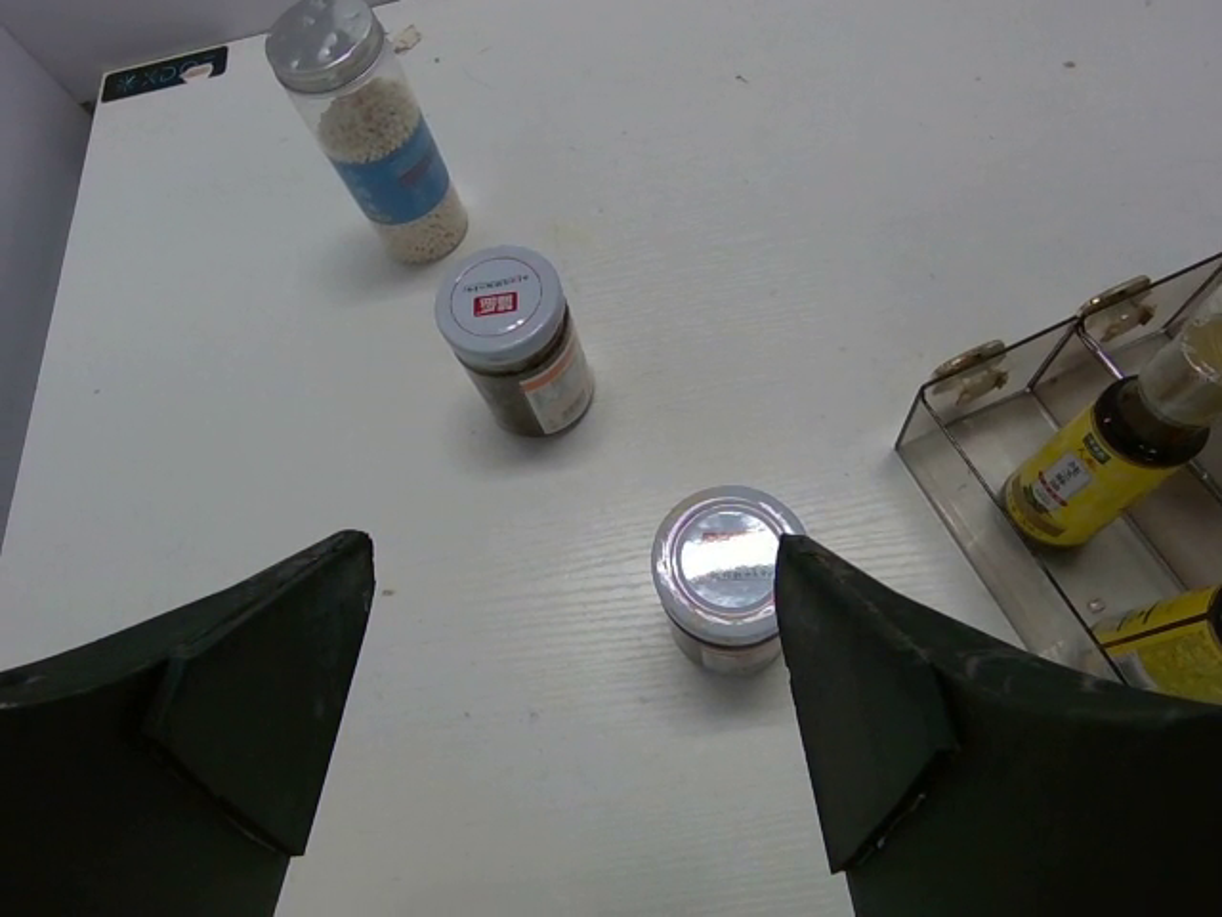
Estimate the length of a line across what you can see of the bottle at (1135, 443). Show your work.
Actual span ~ 3.7 cm
Edge pixels: (1100, 398), (1163, 479)
Apparent span = sqrt((1163 - 1100)**2 + (479 - 398)**2) = 103 px
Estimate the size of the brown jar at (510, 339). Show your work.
Actual span ~ 10.2 cm
Edge pixels: (481, 251), (542, 434)
Apparent span = sqrt((542 - 481)**2 + (434 - 251)**2) = 193 px
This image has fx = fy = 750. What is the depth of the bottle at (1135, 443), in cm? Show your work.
Distance from the camera = focal length * actual span / apparent span = 750 * 3.7 / 103 = 26.9 cm
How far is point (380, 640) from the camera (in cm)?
39.6
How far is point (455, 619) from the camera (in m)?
0.39
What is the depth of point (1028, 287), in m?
0.42
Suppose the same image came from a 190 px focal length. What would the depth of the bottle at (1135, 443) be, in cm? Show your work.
Distance from the camera = focal length * actual span / apparent span = 190 * 3.7 / 103 = 6.8 cm
